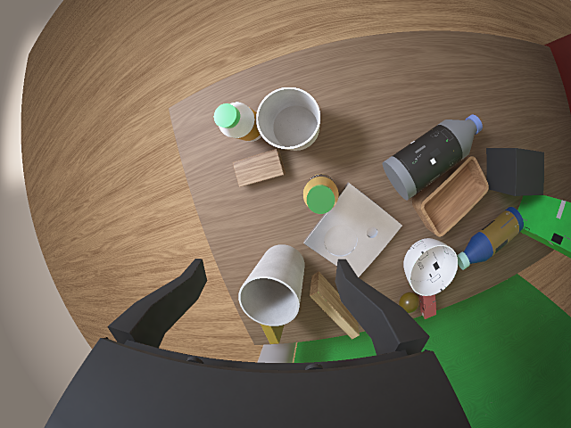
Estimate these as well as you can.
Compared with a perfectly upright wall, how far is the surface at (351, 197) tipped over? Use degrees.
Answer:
90 deg
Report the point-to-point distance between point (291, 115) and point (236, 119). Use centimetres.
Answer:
11.1 centimetres
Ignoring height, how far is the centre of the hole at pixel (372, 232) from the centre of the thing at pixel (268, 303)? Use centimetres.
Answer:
16.1 centimetres
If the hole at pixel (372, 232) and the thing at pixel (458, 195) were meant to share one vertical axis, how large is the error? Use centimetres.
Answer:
15.4 centimetres
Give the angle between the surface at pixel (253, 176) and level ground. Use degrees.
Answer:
0 deg
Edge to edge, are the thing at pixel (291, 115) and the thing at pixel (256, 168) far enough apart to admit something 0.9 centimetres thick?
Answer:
No
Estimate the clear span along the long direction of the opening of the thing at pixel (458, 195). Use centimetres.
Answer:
12.3 centimetres
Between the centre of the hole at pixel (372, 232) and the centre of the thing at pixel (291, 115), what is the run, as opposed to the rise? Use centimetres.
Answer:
20.4 centimetres
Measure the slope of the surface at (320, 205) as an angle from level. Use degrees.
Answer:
0 deg
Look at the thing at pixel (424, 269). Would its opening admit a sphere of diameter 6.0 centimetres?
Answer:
Yes
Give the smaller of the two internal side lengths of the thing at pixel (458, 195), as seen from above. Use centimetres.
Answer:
6.1 centimetres
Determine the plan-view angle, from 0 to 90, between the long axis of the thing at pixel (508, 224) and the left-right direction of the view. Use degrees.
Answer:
33 deg
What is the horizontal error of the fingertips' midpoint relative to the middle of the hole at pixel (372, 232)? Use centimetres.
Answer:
12.0 centimetres
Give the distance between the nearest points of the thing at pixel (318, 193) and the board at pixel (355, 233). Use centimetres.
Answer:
0.8 centimetres
